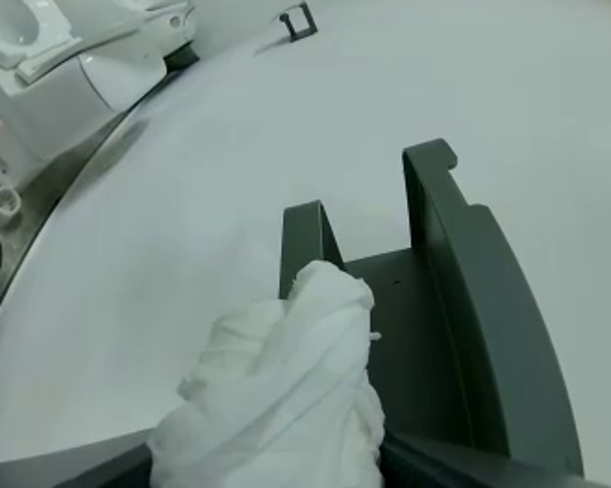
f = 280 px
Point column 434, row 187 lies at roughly 12.8 centimeters from the camera.
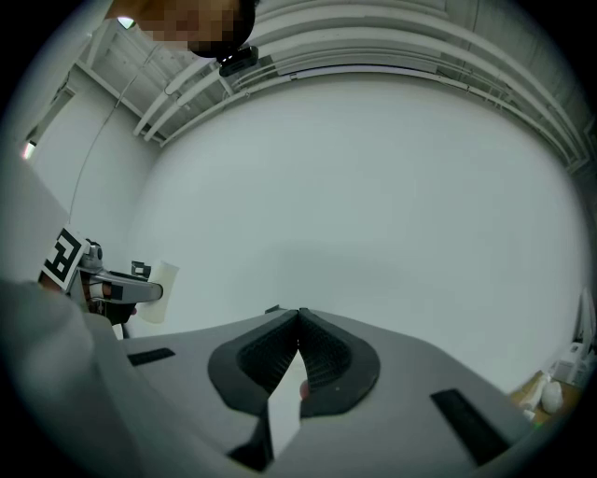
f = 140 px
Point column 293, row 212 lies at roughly 46.4 centimeters from the camera.
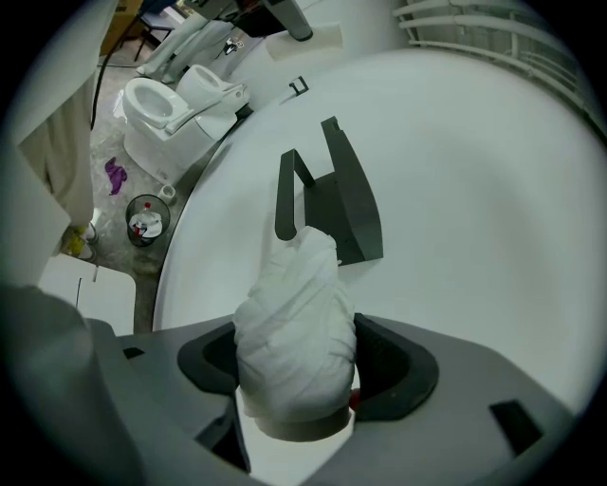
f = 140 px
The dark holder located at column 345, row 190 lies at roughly 10.4 centimeters from the camera.
